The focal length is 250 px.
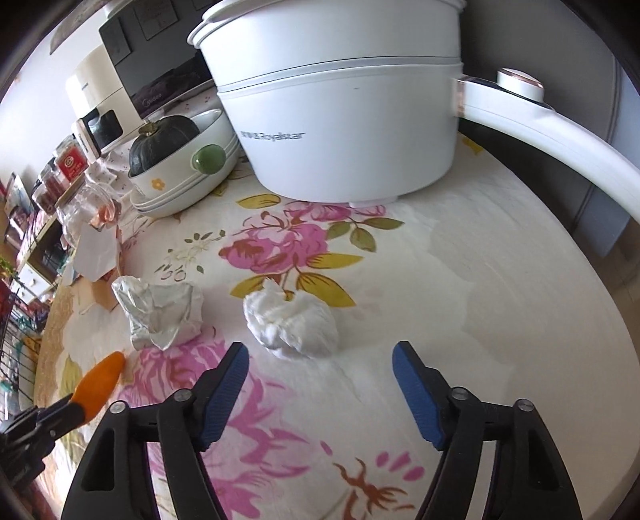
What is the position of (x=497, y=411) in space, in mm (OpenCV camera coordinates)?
(63, 46, 62)

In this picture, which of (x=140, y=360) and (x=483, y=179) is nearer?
(x=140, y=360)

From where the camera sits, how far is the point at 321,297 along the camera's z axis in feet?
0.514

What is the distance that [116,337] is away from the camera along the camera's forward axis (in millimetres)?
179

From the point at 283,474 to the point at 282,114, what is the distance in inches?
8.27

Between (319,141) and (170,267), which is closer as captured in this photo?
(319,141)

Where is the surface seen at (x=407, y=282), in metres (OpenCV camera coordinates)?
(0.054, 0.001, 0.150)

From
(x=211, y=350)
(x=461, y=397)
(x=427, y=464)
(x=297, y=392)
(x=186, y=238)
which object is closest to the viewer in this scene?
(x=461, y=397)

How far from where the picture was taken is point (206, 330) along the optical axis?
0.160 meters

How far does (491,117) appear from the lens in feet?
0.357

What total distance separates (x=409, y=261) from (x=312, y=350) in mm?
88

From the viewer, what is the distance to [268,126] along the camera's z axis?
14.1cm

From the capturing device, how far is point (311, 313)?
12.2 centimetres

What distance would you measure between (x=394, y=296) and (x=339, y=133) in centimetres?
10.8

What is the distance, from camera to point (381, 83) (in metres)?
0.104

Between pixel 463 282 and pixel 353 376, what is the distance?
90mm

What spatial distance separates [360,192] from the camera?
177mm

